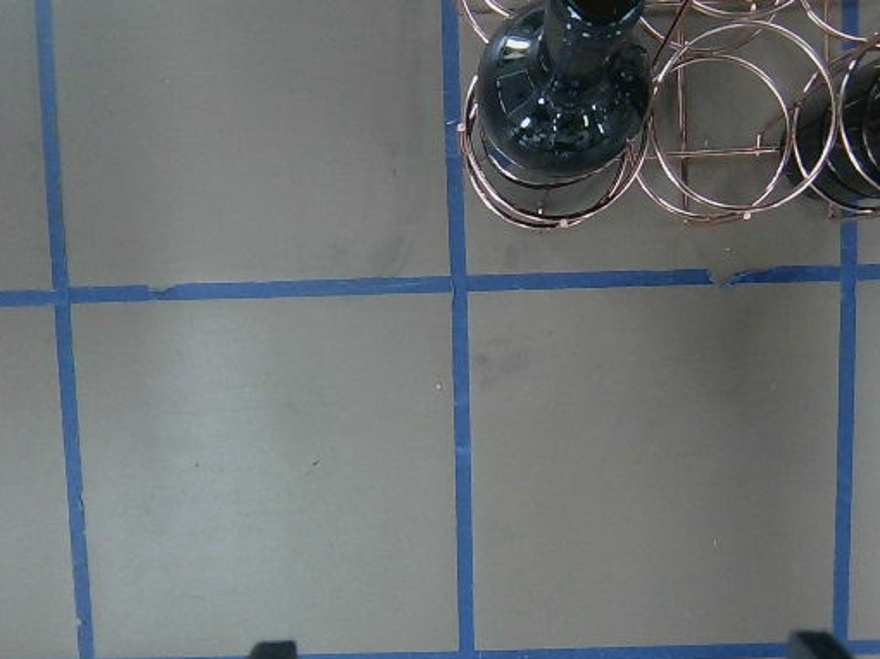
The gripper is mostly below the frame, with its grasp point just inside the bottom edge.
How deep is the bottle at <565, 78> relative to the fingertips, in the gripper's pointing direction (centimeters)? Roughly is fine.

Something like 14 centimeters.

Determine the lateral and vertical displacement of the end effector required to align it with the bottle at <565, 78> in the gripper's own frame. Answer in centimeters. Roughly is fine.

It's 2 centimeters right and 15 centimeters up.

